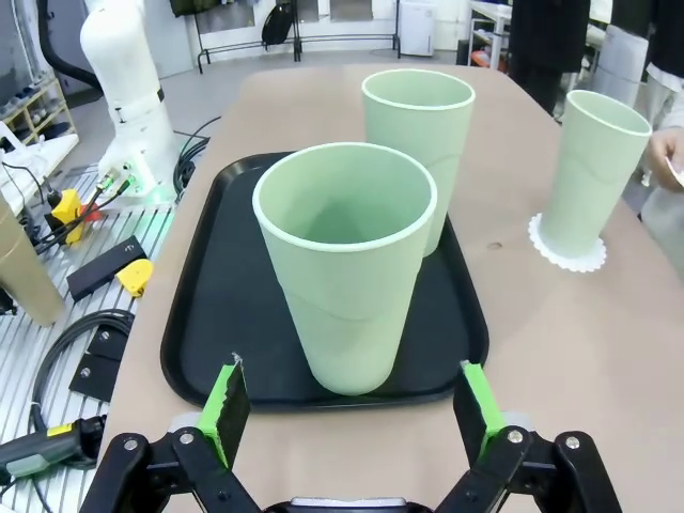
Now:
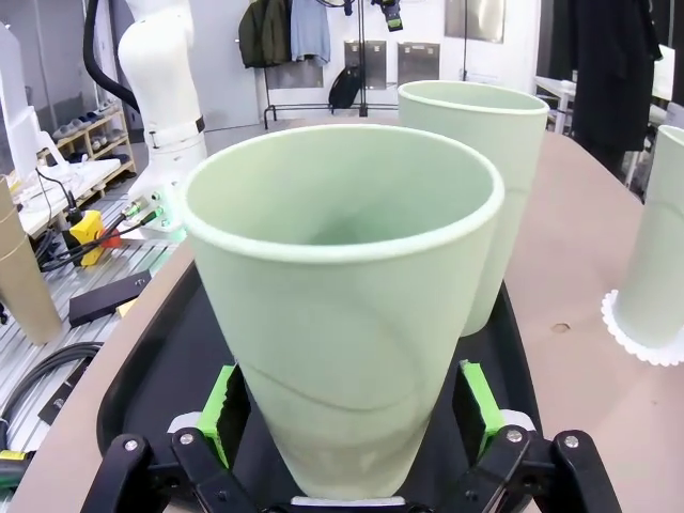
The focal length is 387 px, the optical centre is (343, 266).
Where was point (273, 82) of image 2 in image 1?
[204, 27]
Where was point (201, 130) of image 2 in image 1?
[162, 100]
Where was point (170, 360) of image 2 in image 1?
[203, 308]
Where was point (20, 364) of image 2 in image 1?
[35, 348]
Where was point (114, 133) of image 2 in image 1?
[52, 102]
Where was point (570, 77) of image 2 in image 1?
[505, 2]
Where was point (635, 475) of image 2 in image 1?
[560, 352]
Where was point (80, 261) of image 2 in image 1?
[65, 239]
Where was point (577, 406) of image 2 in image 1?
[511, 304]
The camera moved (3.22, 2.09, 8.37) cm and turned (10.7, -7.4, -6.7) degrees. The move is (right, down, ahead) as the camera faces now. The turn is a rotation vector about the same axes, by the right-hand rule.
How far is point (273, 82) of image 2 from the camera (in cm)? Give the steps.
In image 1: (204, 27)
Lens distortion: too large to triangulate
Depth ≈ 371.1 cm
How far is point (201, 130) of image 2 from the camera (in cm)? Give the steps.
In image 1: (162, 100)
Lens distortion: too large to triangulate
Depth ≈ 64.2 cm
